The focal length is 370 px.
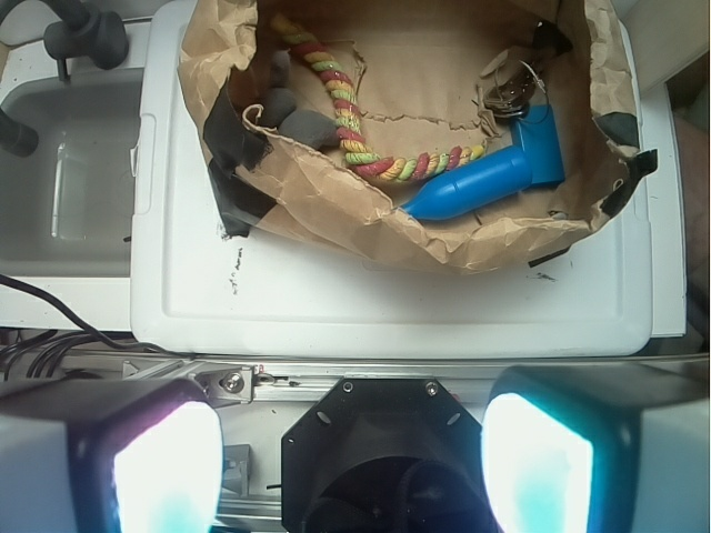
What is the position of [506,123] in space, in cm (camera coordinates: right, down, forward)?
(13.4, -11.8, 28.5)

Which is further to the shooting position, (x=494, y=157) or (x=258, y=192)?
(x=494, y=157)

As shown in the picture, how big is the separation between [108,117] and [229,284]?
0.243 metres

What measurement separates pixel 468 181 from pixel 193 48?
19.4 centimetres

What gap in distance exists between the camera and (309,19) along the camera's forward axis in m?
0.284

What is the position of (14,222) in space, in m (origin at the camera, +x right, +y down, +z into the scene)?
(-0.330, -0.051, 0.347)

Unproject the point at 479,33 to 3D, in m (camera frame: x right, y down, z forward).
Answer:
(0.116, -0.195, 0.287)

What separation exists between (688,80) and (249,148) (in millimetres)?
396

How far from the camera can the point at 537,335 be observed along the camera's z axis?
279mm

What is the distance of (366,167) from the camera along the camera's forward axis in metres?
0.250

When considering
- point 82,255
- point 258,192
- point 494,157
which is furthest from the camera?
point 82,255

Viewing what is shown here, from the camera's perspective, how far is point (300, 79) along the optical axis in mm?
290

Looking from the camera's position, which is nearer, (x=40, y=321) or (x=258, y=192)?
(x=258, y=192)

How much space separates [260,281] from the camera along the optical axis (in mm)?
288

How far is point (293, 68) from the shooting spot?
290 millimetres

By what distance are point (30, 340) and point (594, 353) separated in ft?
1.588

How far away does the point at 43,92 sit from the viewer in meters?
0.331

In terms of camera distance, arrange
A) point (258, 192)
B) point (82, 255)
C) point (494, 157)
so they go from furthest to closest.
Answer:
point (82, 255) → point (494, 157) → point (258, 192)

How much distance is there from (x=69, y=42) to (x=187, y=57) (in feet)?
0.589

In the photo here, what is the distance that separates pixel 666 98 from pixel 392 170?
26.9cm

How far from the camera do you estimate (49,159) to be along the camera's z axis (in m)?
0.377

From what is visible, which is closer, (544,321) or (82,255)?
(544,321)

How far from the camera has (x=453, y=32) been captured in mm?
288
